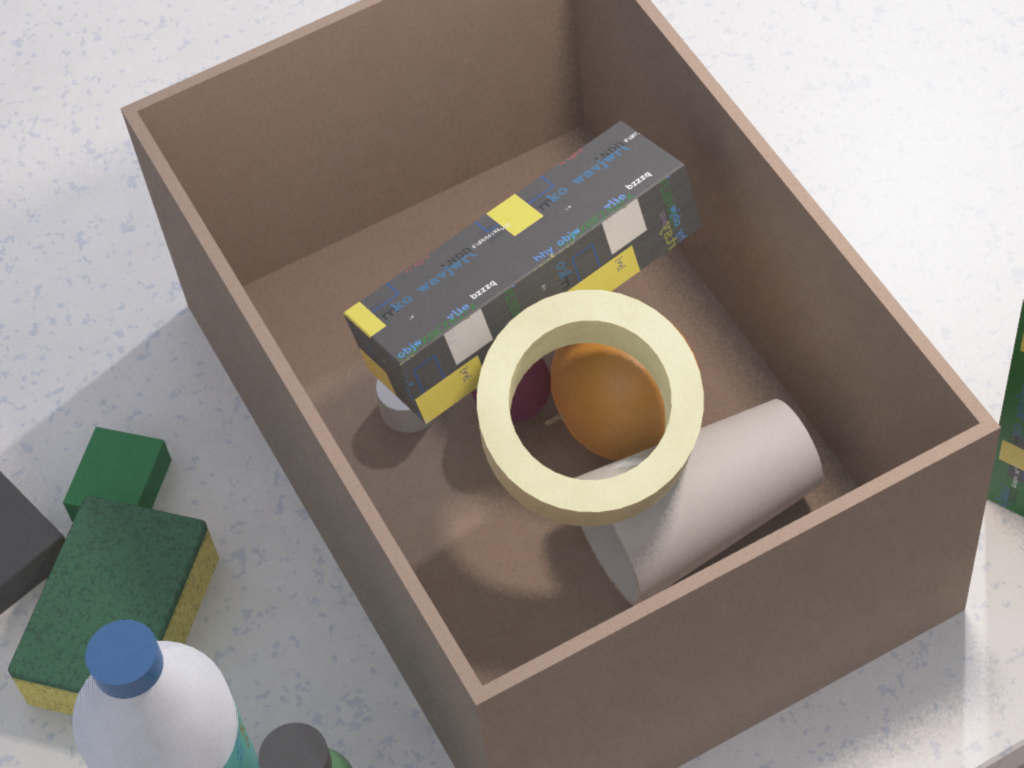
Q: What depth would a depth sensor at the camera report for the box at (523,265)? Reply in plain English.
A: Estimated at 105.5 centimetres.
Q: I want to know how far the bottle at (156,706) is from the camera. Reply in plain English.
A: Looks like 93.0 centimetres.
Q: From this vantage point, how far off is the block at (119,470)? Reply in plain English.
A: Its depth is about 116.9 centimetres.
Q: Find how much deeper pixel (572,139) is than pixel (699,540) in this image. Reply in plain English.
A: Pixel (572,139) is farther by 20.9 centimetres.
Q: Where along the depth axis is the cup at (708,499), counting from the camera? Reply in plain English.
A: Its depth is about 108.1 centimetres.
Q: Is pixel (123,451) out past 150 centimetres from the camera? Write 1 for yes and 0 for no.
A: 0
